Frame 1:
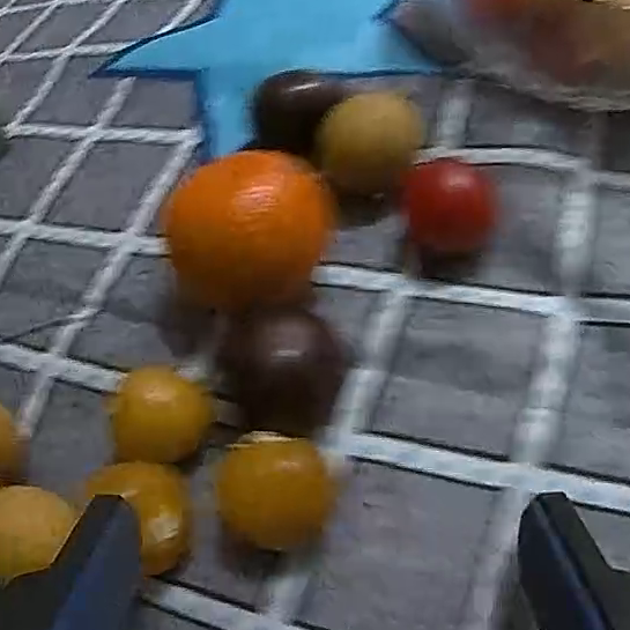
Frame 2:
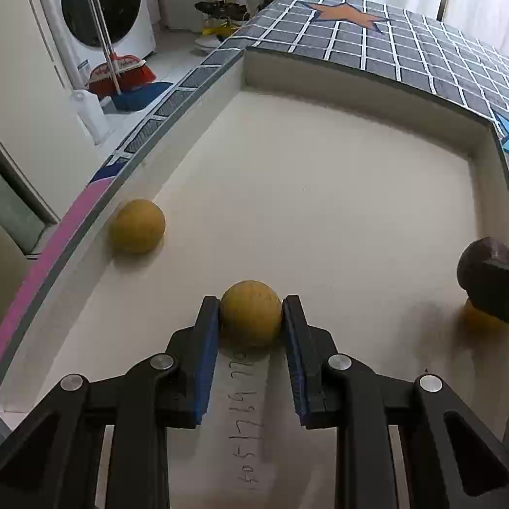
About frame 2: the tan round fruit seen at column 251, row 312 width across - 23 millimetres
